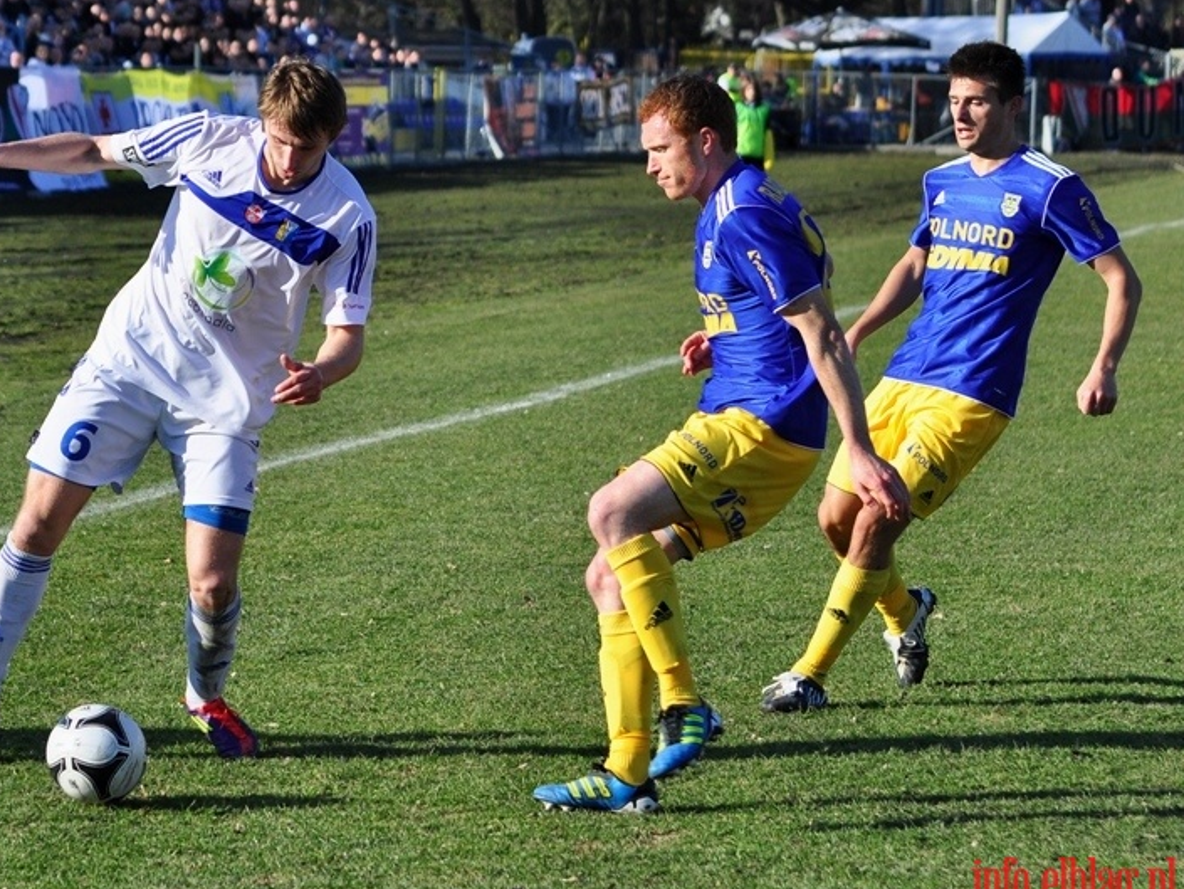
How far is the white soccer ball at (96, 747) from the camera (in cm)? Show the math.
Endpoints: (45, 753), (147, 753)
True span ≈ 26.0 cm
Span in pixels = 147 - 45 = 102 px
Focal length ≈ 3760 px
Depth = focal length · true span / span in pixels = 3760 · 26.0 / 102 = 958.4 cm
